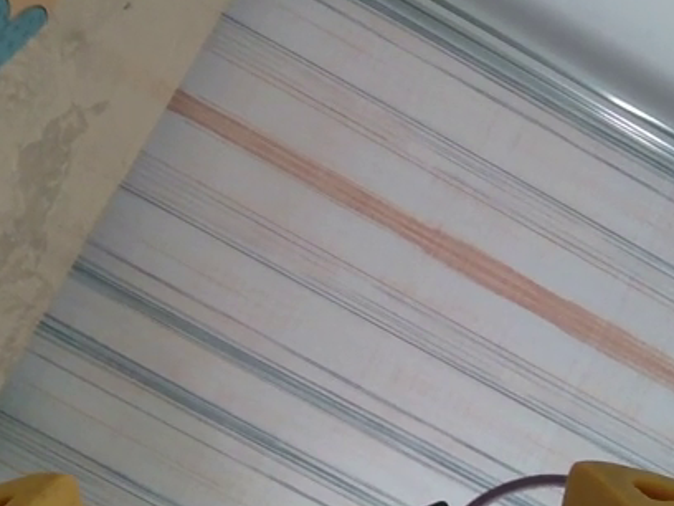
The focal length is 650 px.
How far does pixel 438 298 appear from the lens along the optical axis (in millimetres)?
780

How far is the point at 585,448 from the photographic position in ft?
2.599

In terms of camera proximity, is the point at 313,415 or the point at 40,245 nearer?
the point at 40,245

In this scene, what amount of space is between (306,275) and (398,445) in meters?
0.228

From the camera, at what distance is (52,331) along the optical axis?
28.00 inches

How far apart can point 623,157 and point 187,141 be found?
541mm

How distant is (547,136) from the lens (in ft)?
2.666

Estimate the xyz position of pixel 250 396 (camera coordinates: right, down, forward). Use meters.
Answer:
(-0.100, 0.165, 0.738)

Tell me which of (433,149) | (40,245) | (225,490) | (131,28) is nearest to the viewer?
(131,28)

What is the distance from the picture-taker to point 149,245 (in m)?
0.735

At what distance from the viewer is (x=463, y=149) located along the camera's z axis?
797mm

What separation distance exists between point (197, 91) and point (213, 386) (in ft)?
1.131

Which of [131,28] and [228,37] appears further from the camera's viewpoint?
[228,37]

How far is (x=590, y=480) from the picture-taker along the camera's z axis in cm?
8.6

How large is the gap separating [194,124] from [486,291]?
403mm

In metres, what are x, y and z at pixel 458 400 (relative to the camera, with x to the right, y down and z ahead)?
(0.144, 0.177, 0.774)

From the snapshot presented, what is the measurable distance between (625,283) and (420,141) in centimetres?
31.2

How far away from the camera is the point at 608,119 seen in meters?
0.816

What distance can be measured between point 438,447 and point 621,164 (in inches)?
16.54

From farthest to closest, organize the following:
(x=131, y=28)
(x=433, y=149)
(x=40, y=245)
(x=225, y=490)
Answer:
1. (x=433, y=149)
2. (x=225, y=490)
3. (x=40, y=245)
4. (x=131, y=28)

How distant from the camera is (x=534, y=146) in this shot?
80.9 cm

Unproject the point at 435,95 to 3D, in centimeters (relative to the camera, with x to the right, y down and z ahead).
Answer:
(12.0, -19.3, 79.7)

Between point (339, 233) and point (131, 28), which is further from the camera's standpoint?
point (339, 233)
